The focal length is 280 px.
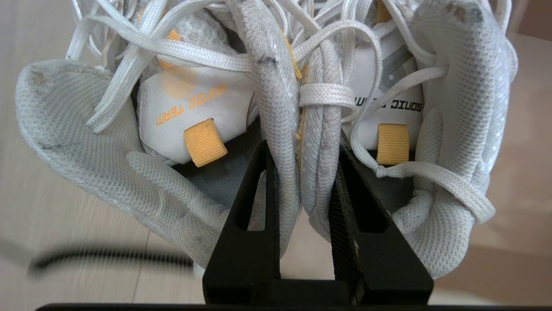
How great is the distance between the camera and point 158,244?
401 millimetres

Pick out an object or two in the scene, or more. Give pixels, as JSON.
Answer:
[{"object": "shoes", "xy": [298, 112]}]
